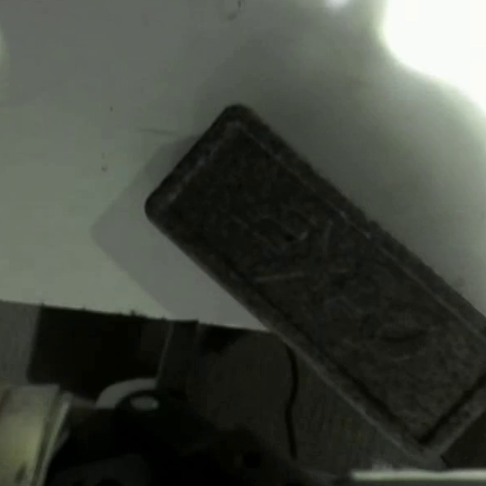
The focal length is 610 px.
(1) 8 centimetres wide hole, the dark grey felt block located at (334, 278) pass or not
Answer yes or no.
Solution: Yes
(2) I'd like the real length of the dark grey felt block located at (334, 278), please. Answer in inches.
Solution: I'd guess 4.7 inches.
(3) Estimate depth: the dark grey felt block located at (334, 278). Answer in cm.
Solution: I'd say 18.7 centimetres.
